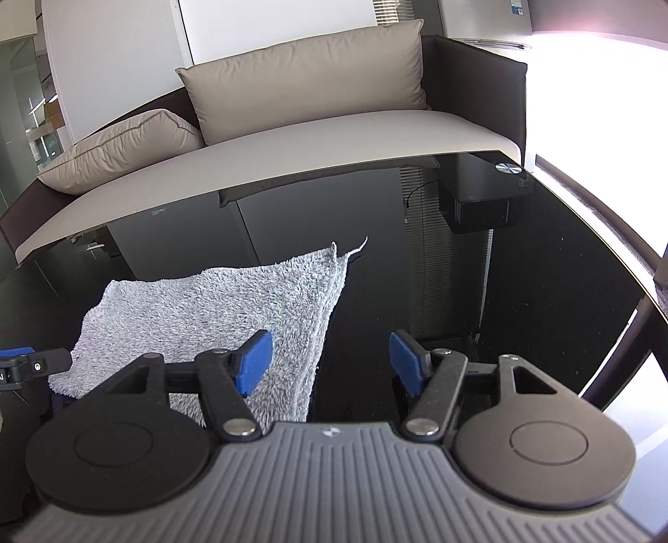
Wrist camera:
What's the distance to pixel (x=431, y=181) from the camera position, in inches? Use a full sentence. Pixel (x=431, y=181) lies at roughly 14.5in from the camera.
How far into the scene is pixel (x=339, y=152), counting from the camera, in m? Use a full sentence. Pixel (x=339, y=152) sits 0.660m from the camera.
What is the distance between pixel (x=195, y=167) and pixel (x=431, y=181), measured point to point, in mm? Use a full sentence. In the real scene, pixel (x=195, y=167) and pixel (x=431, y=181) are separated by 747mm, point to point.
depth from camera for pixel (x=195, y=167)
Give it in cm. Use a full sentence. In camera coordinates, pixel (x=195, y=167) has a depth of 84.9cm.
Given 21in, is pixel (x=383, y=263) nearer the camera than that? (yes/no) Yes.
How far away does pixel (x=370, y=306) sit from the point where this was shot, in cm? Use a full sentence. Along the camera's viewing axis, pixel (x=370, y=306) is 21.9cm out.
